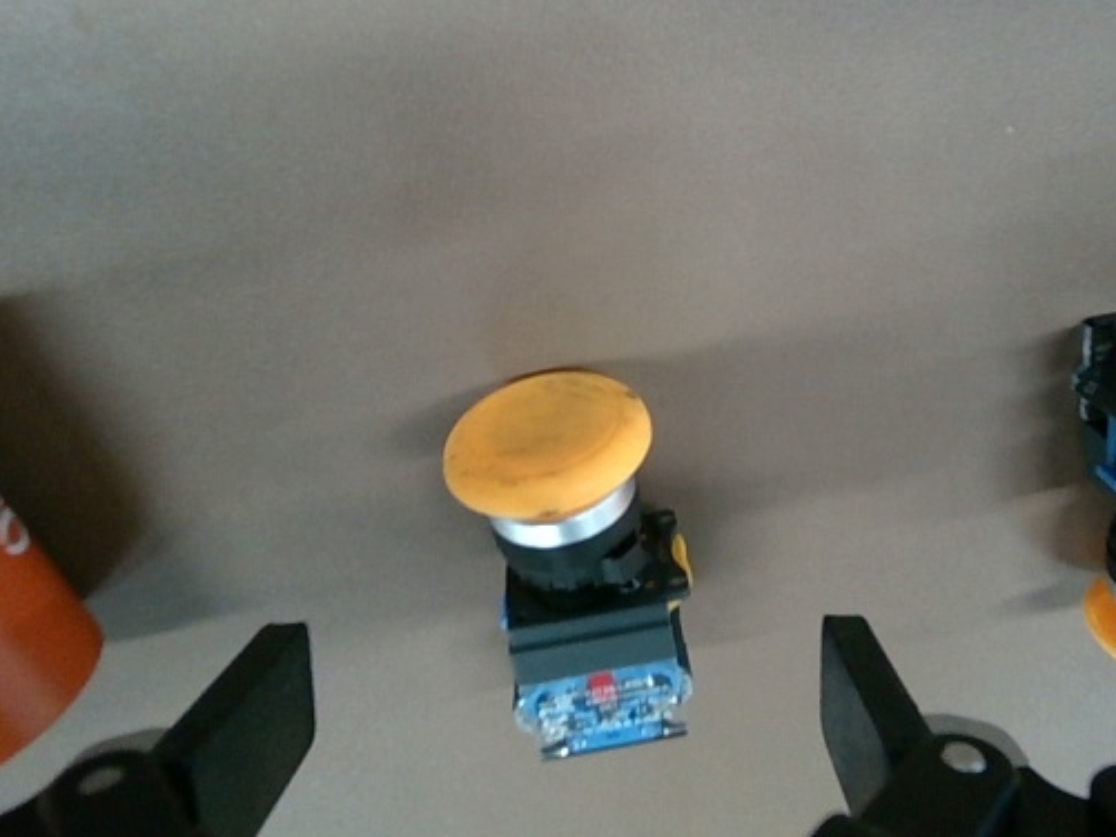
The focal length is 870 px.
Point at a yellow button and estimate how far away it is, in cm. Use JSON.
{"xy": [553, 441], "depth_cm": 15.7}
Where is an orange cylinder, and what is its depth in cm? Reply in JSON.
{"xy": [3, 642], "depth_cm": 16.0}
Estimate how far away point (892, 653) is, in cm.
21.8
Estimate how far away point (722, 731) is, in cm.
22.5
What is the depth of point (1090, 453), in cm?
18.9
